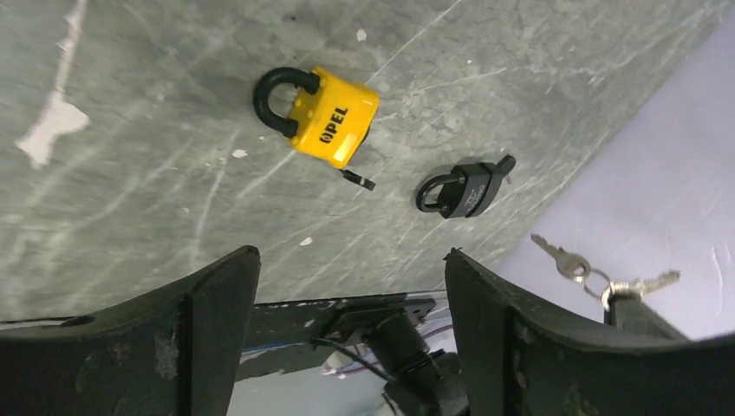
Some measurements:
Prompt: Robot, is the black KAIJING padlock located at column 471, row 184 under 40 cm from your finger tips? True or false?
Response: true

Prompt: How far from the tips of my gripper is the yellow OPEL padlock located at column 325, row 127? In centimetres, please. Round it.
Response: Looks like 8 cm.

